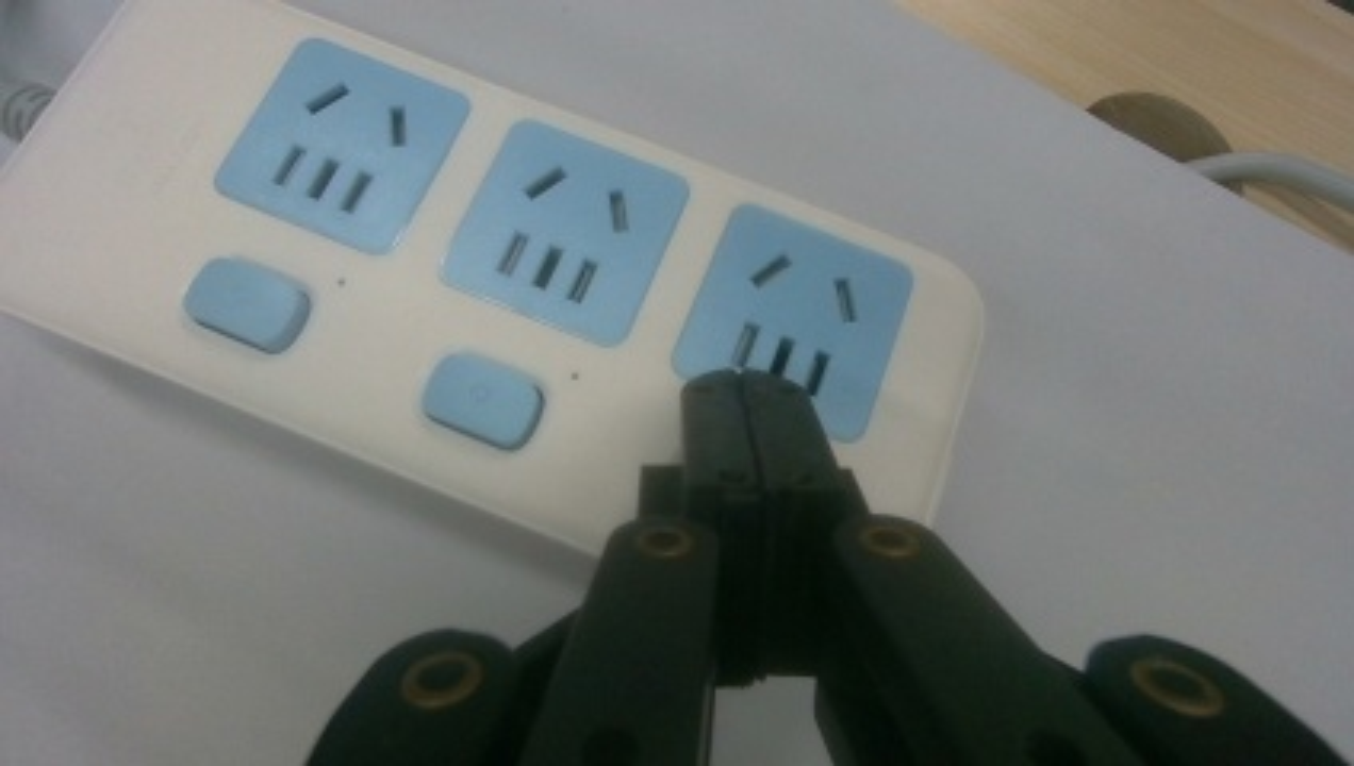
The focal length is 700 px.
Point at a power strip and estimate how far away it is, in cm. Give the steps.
Location: (429, 269)
Edge pixels: (415, 481), (558, 111)
Span in the image = √((558 - 415)² + (481 - 111)²) = 397 px
Real span ≈ 7.0 cm
Depth = focal length · real span / span in the image = 700 · 7.0 / 397 = 12.3 cm
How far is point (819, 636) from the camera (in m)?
0.08
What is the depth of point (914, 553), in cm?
7.0
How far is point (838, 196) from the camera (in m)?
0.16
